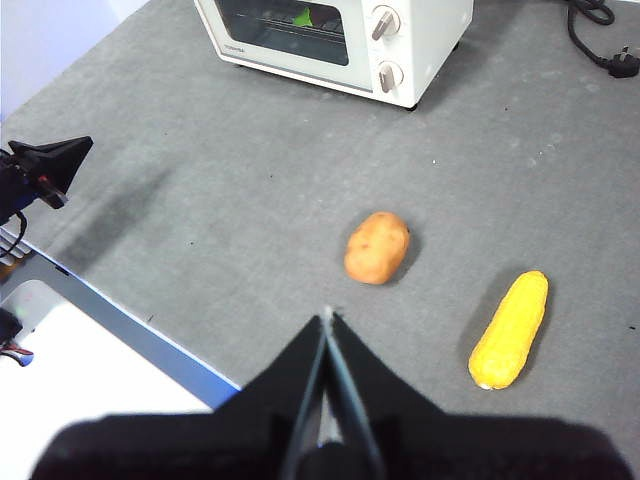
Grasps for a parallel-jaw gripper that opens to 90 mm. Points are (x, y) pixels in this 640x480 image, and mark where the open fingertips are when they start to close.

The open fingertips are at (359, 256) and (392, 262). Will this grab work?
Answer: No

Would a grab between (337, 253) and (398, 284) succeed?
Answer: Yes

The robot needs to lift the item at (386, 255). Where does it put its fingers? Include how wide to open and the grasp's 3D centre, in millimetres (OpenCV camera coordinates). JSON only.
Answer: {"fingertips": [[345, 242], [412, 263]], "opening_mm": 82, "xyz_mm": [57, 16, 510]}

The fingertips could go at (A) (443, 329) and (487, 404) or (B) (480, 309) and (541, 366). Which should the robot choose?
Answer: B

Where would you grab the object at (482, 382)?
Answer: [[482, 315], [543, 347]]

